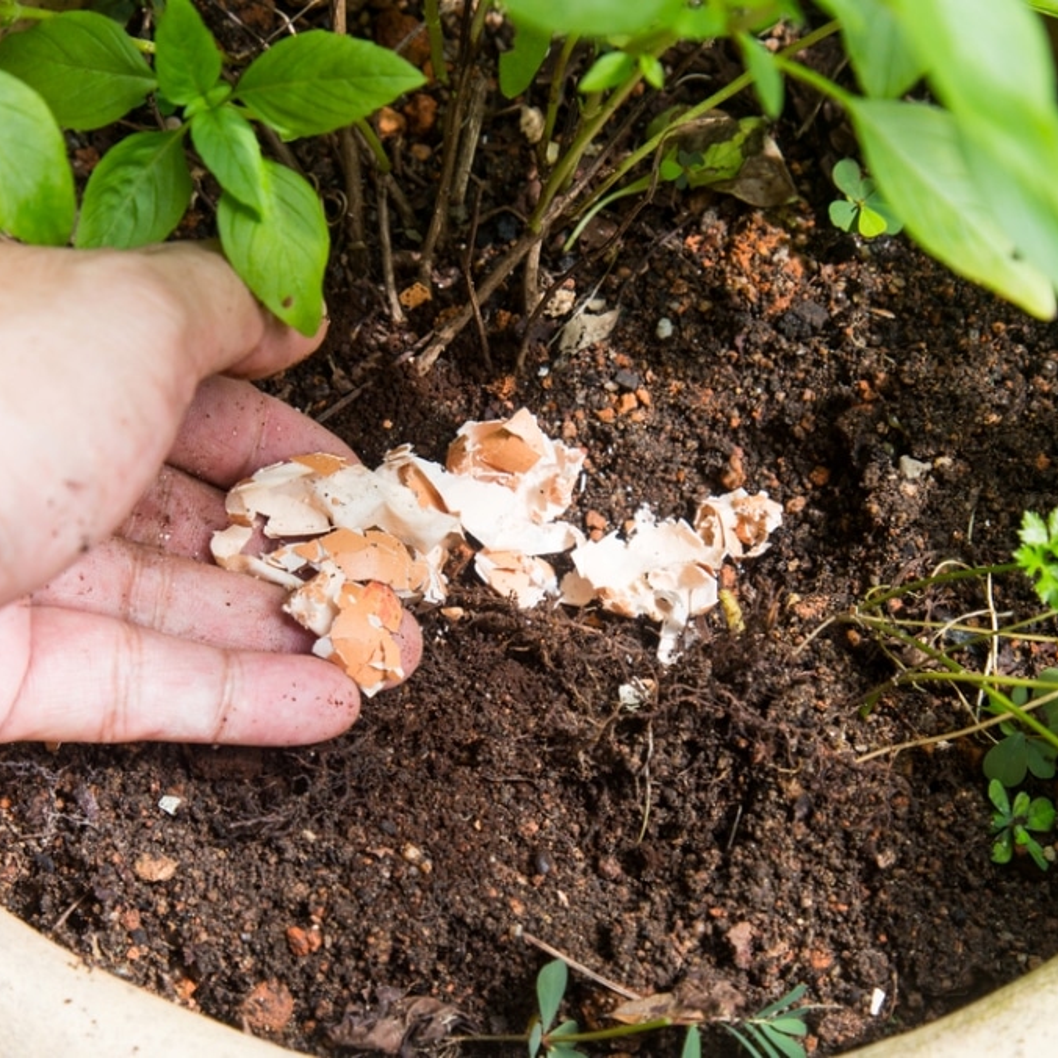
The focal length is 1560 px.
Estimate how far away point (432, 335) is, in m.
0.407
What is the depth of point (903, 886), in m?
0.356
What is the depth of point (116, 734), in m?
0.367
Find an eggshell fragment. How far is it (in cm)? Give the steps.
Location: (365, 636)
Opposite edges: (362, 586), (371, 694)
Apparent size = √((371 - 362)² + (694 - 586)²) = 108 px
Real size ≈ 2.7 cm
Distance from the camera = focal length × real size / apparent size = 1560 × 2.7 / 108 = 39.0 cm
